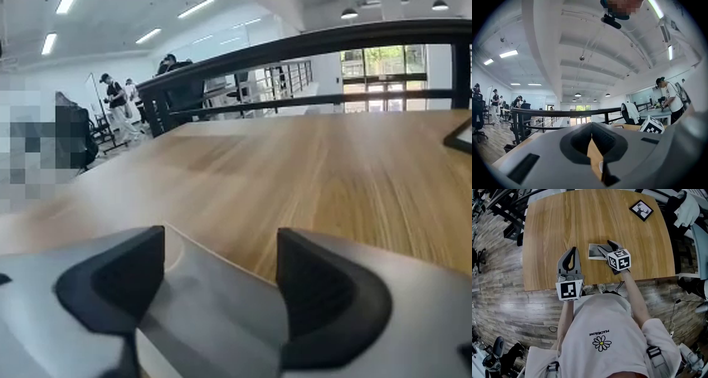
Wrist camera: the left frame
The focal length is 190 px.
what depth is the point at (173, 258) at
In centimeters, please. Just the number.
19.9

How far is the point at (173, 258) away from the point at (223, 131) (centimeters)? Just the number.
48.3

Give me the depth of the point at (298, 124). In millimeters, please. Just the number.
522

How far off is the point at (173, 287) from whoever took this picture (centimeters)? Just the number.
16.9

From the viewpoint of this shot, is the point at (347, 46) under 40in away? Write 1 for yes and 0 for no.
1

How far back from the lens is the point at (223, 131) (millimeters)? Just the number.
602

